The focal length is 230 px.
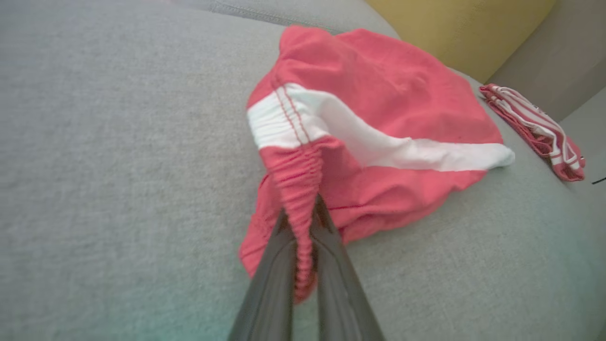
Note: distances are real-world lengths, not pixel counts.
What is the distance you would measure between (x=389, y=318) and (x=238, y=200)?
0.099m

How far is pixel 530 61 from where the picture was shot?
662 mm

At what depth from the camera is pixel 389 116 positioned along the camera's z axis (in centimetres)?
17.4

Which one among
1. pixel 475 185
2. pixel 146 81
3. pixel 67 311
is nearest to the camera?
pixel 67 311

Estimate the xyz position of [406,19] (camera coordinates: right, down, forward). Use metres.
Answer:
(0.308, -0.485, 0.677)

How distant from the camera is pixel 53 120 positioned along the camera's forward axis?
114 mm

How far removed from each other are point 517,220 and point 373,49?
20.8 centimetres

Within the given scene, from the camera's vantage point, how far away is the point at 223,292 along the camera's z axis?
98 mm

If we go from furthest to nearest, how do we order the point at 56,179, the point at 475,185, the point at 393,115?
1. the point at 475,185
2. the point at 393,115
3. the point at 56,179

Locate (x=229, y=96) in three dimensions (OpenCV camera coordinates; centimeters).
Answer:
(-5.3, -6.0, 16.5)

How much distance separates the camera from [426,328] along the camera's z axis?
4.84 inches

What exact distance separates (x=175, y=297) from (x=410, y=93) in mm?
215

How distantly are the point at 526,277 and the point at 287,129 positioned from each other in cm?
22.3

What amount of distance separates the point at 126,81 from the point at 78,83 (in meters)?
0.025

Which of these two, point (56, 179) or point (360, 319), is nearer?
point (360, 319)

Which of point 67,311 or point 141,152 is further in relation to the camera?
point 141,152

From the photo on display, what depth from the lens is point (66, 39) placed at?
15.3cm

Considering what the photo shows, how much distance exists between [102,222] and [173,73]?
0.379ft

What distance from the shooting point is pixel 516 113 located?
0.345 meters

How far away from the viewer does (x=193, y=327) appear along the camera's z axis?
8.9 cm

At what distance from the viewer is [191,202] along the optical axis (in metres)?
0.114

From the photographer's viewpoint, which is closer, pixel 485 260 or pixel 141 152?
pixel 141 152

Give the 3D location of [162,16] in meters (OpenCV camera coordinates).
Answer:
(-0.137, -0.160, 0.216)
